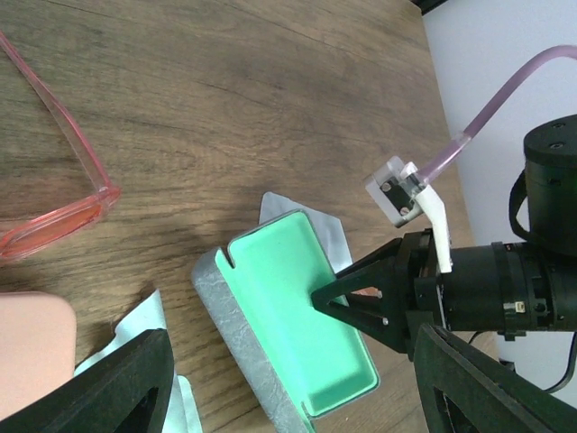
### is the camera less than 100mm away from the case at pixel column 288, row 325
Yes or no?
no

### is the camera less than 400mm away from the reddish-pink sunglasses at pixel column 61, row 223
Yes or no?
yes

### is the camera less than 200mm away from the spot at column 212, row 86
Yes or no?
no

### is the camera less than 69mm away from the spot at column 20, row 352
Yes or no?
no

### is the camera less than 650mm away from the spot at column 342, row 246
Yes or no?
yes

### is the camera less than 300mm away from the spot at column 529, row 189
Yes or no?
yes

